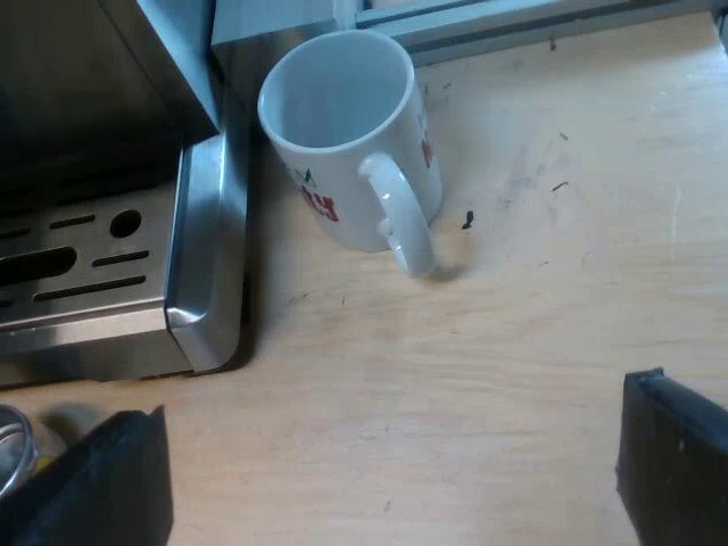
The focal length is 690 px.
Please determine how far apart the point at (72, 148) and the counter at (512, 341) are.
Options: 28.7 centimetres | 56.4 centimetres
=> 28.7 centimetres
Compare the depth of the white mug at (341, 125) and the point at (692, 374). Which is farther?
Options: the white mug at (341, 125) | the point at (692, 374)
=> the white mug at (341, 125)
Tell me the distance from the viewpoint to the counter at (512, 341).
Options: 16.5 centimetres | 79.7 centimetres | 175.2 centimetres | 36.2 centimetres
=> 36.2 centimetres
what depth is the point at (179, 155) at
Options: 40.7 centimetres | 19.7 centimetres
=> 40.7 centimetres
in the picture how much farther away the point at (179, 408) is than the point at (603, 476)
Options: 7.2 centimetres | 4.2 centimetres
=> 7.2 centimetres
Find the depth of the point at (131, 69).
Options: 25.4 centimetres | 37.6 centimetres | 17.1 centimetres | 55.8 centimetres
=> 37.6 centimetres
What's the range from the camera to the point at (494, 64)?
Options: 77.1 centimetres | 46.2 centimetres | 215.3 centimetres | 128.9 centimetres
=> 46.2 centimetres
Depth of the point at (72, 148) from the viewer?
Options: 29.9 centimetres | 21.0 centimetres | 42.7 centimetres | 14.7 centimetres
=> 42.7 centimetres
